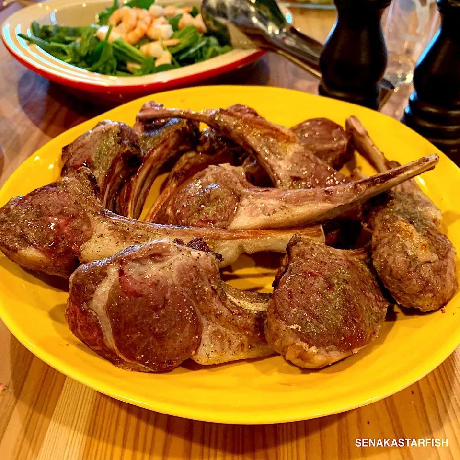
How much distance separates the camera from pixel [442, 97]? 349 mm
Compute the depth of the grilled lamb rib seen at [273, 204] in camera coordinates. 309 mm
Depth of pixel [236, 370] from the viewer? 275 mm
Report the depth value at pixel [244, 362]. 279 mm
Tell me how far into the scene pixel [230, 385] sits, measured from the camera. 267 mm
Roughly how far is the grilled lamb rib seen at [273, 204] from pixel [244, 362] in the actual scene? 81 mm
